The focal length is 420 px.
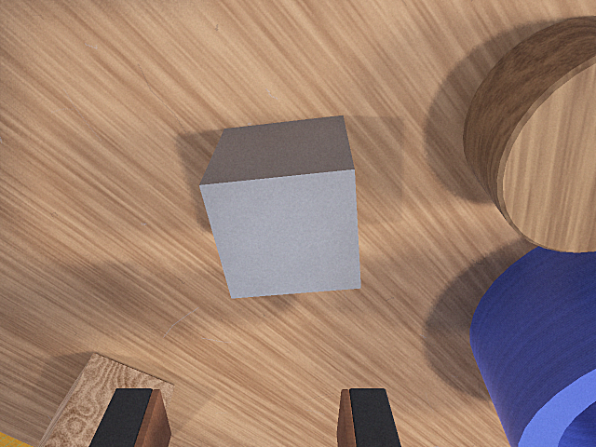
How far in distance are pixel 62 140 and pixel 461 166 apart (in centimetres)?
12.5

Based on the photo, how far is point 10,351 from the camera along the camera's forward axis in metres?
0.187

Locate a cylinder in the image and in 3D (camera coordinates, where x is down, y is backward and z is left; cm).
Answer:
(540, 136), at (-2.0, -9.7, -5.6)

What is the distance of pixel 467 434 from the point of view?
0.217 meters

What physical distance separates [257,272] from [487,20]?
90mm

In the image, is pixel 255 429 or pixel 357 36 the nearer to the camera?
pixel 357 36

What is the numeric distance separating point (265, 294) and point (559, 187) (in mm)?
80

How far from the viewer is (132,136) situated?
13.0cm

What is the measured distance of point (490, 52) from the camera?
0.377ft

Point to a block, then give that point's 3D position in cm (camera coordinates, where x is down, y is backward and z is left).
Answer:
(284,208), at (-0.4, -10.1, 0.3)

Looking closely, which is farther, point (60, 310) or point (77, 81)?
point (60, 310)

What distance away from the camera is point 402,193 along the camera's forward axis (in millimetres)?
139

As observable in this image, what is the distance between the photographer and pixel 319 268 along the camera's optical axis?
111mm

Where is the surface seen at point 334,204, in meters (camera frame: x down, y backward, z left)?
(-0.005, -0.100, -0.009)

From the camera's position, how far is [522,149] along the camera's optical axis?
0.099 meters

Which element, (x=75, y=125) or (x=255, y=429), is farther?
(x=255, y=429)

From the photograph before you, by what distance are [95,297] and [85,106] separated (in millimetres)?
79

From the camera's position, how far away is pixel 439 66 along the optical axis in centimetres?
11.7

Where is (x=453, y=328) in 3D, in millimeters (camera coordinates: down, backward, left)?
(43, -174, -65)
